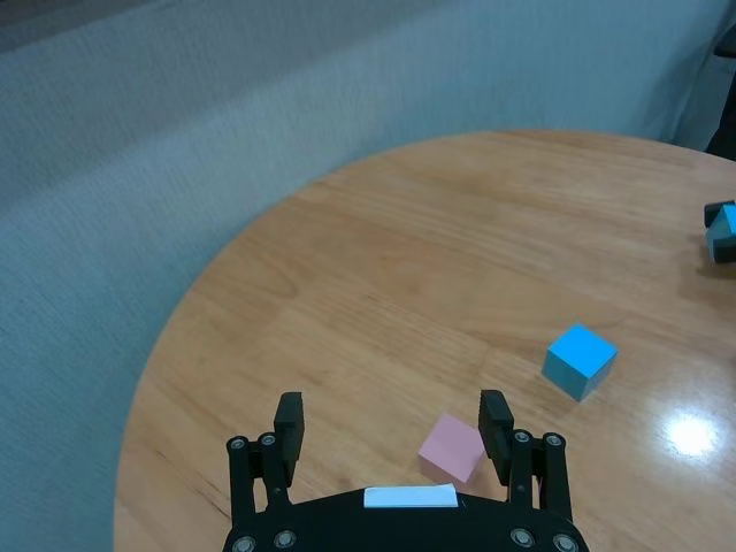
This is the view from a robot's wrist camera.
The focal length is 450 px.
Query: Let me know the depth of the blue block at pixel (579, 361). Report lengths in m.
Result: approx. 0.276 meters
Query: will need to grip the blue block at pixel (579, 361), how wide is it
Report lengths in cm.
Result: approx. 3.6 centimeters
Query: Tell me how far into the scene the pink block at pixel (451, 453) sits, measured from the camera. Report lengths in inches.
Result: approx. 9.8 inches
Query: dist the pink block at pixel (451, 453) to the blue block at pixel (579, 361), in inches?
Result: approx. 3.9 inches
